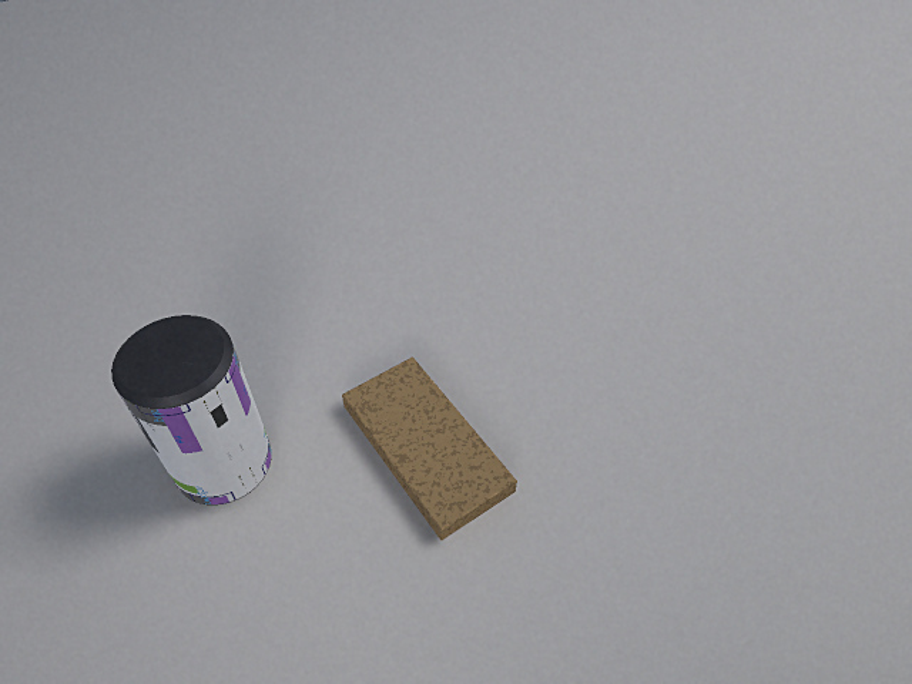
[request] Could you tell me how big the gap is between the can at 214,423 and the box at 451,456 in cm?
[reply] 6
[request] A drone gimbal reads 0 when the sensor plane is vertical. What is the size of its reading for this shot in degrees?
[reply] 51
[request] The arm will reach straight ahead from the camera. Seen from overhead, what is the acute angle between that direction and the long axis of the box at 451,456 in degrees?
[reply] 36
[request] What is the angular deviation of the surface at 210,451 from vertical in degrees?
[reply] 0
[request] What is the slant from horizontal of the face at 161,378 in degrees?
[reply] 0
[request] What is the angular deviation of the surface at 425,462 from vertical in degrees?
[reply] 90
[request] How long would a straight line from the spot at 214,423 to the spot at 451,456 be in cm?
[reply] 16
